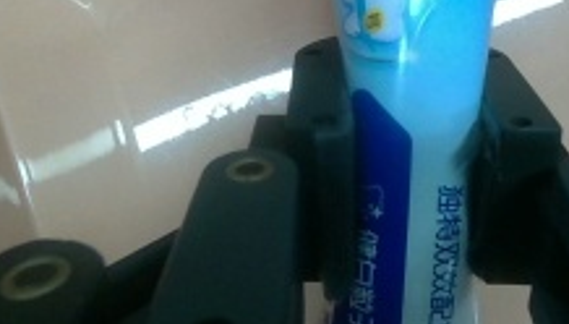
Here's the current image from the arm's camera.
[request] What distance is the spot at (66, 43) from the camera at? Use cm.
[reply] approximately 12.8 cm
[request] What's the depth of the spot at (356, 233) in this frame? Use cm.
[reply] approximately 8.6 cm
[request] Is the separation between the spot at (230, 239) and the camera under 3 cm? (Y/N)
[reply] N
[request] Estimate the distance between the camera and the spot at (411, 257). Use cm.
[reply] approximately 8.4 cm
[request] The spot at (405, 150) or the spot at (528, 27): which one is farther away from the camera?
[reply] the spot at (528, 27)
[request] Along the viewing direction, how far away is the spot at (165, 197)? Use cm.
[reply] approximately 12.5 cm
[request] The spot at (411, 257) from the spot at (528, 27), distance? Use cm.
[reply] approximately 7.0 cm
